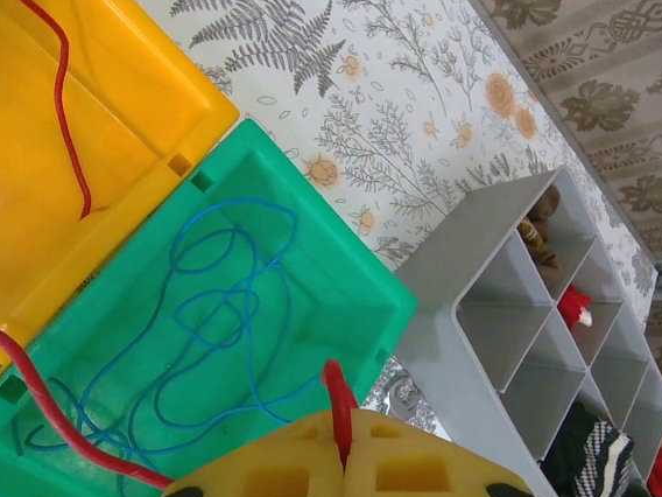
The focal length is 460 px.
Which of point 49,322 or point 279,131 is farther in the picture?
point 279,131

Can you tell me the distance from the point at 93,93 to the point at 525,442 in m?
0.32

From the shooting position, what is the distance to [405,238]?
33.1cm

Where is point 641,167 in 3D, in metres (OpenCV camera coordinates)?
(0.346, -0.090, 0.499)

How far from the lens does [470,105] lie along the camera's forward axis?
0.38 metres

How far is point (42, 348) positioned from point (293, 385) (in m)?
0.13

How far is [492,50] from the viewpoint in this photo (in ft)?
1.33

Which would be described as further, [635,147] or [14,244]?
[635,147]

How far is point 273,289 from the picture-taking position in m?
0.27

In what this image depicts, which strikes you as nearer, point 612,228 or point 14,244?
point 14,244

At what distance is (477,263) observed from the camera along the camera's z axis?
0.26 m

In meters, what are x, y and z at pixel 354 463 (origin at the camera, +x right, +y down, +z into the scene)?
(0.004, 0.033, 0.068)

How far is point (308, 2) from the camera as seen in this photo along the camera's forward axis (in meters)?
0.30

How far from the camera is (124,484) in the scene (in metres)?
0.21

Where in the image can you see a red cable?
(336,407)

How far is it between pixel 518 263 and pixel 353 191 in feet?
0.38

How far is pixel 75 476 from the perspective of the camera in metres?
0.20

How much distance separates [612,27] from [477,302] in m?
0.28

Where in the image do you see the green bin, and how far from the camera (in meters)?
(345, 285), 0.234 meters

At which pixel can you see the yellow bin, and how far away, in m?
(30, 180), 0.206 m
